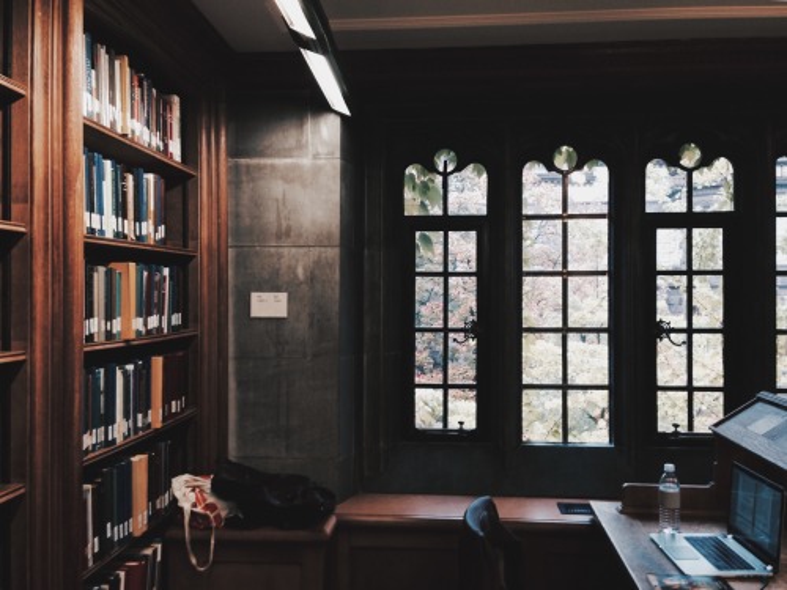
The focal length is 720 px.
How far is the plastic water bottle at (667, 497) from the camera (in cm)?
282.2
